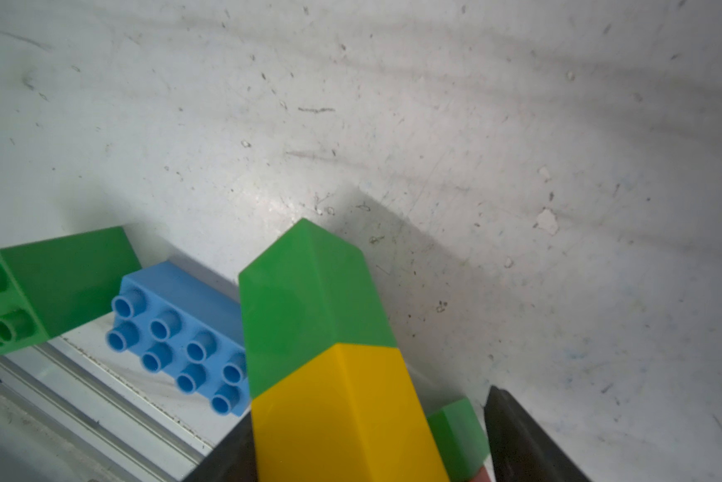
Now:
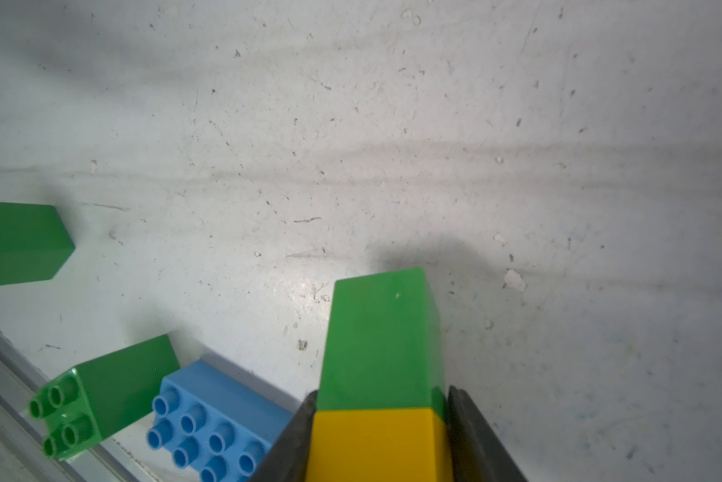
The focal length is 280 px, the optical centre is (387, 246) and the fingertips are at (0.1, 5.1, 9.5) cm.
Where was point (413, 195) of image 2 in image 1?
[456, 102]
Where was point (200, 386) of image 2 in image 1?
[171, 290]
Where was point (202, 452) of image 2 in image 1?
[177, 358]
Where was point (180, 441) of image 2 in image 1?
[149, 345]
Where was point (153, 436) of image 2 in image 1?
[115, 338]
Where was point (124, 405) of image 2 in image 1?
[73, 302]
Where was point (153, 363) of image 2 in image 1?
[106, 259]
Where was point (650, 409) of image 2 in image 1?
[635, 356]
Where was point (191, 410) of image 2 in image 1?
[162, 315]
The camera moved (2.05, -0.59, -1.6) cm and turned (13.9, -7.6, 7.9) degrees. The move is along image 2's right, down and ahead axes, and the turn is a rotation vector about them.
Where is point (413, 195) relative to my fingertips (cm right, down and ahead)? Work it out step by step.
Same point in image 1: (456, 102)
Lens distortion: small
With the camera's turn undone = (456, 102) rotated by (-13.9, 7.6, -7.9) degrees = (473, 166)
Disparity in x = 473 - 413 = 60 px
Pixels from centre = 473 - 387 = 86 px
Depth = (focal length · move right - pixels from centre · move ahead) / disparity = (280 · 2.05 - 86 · (-1.6)) / 60 = (574 - (-137.6)) / 60 = 711.6 / 60 = 11.9 cm
Right of the camera ≈ 1.1 cm
Down from the camera ≈ -2.0 cm
Offset = (right, down, depth) - fingertips = (1.1, -2.0, 11.9) - (0.1, 5.1, 9.5) = (1.0, -7.1, 2.4) cm
Between the fingers? no
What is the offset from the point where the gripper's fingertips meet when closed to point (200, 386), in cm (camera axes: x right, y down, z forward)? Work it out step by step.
Same point in image 1: (171, 290)
Lens distortion: small
With the camera's turn undone = (171, 290) rotated by (-13.9, 7.6, -7.9) degrees = (223, 384)
Disparity in x = 223 - 200 = 23 px
Pixels from centre = 223 - 387 = -164 px
Depth = (focal length · move right - pixels from centre · move ahead) / disparity = (280 · 2.05 - (-164) · (-1.6)) / 23 = (574 - 262.4) / 23 = 311.6 / 23 = 13.5 cm
Right of the camera ≈ -9.0 cm
Down from the camera ≈ 6.3 cm
Offset = (right, down, depth) - fingertips = (-9.0, 6.3, 13.5) - (0.1, 5.1, 9.5) = (-9.1, 1.2, 4.0) cm
Between the fingers? no
